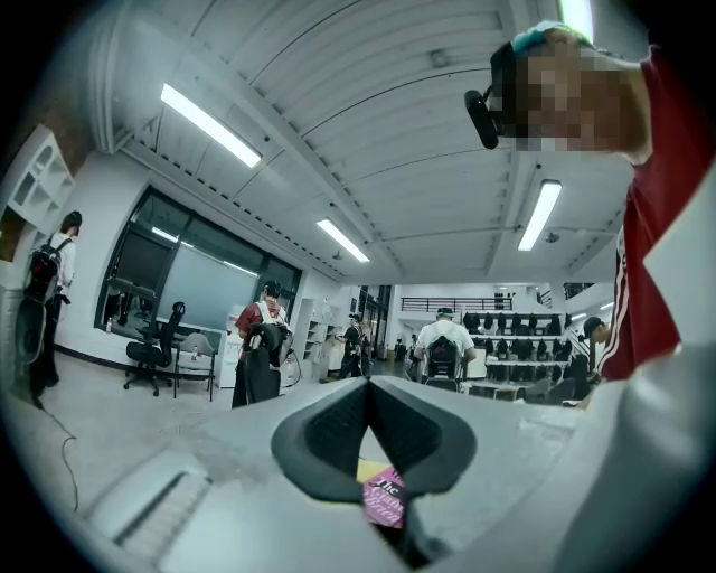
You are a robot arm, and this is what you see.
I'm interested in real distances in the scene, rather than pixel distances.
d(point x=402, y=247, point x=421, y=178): 1.49 metres
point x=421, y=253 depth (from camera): 3.04 metres
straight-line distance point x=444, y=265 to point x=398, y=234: 1.38 metres
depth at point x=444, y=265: 3.31 metres
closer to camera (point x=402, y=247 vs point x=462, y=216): point x=462, y=216
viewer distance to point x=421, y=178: 1.57 metres
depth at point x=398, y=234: 2.63 metres
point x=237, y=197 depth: 2.12 metres
